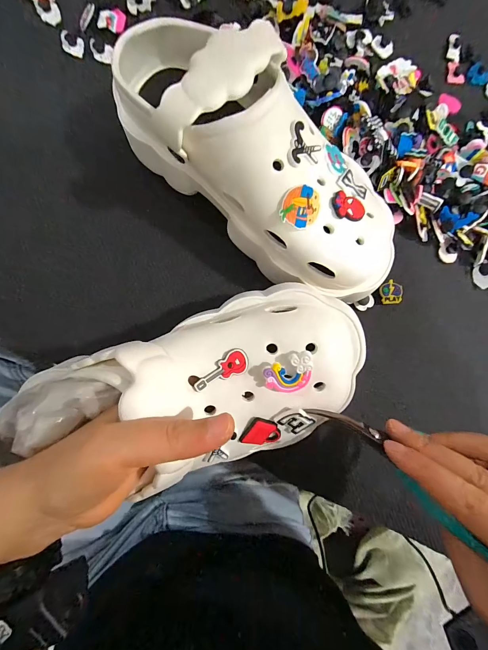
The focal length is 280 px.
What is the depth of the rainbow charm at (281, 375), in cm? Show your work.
Edges: (262, 371), (312, 371)
Actual size ≈ 2.9 cm
Size in the image = 312 - 262 = 50 px
Depth = focal length × actual size / size in the image = 280 × 2.9 / 50 = 16.2 cm
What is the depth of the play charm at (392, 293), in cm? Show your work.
Edges: (390, 279), (390, 305)
Actual size ≈ 2.5 cm
Size in the image = 305 - 279 = 26 px
Depth = focal length × actual size / size in the image = 280 × 2.5 / 26 = 26.9 cm
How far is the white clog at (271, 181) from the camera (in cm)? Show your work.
Edges: (174, 18), (362, 310)
Actual size ≈ 27.9 cm
Size in the image = √((362 - 174)² + (310 - 18)²) = 347 px
Depth = focal length × actual size / size in the image = 280 × 27.9 / 347 = 22.5 cm
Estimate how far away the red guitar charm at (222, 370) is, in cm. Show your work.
Edges: (192, 386), (248, 362)
Actual size ≈ 3.6 cm
Size in the image = √((248 - 192)² + (386 - 362)²) = 61 px
Depth = focal length × actual size / size in the image = 280 × 3.6 / 61 = 16.5 cm
